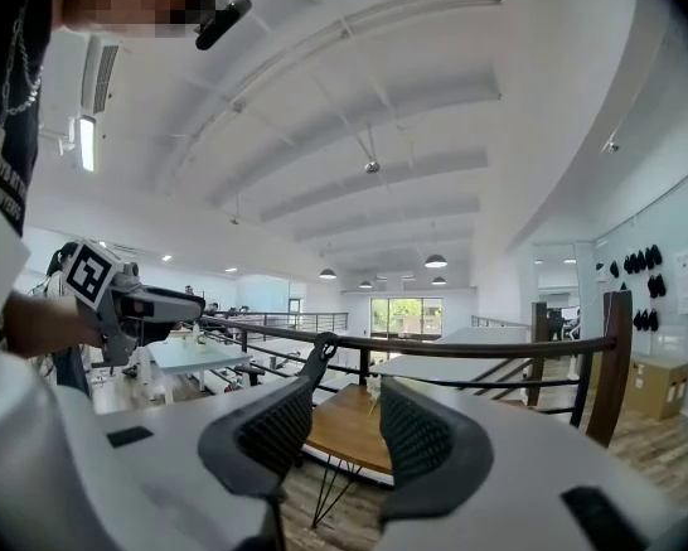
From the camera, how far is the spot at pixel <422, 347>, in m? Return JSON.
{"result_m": 1.026}

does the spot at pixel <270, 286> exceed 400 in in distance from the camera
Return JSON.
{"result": false}

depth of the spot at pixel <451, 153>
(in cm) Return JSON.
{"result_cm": 269.2}

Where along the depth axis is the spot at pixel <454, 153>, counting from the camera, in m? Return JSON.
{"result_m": 2.679}

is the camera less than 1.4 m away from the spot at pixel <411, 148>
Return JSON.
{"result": false}

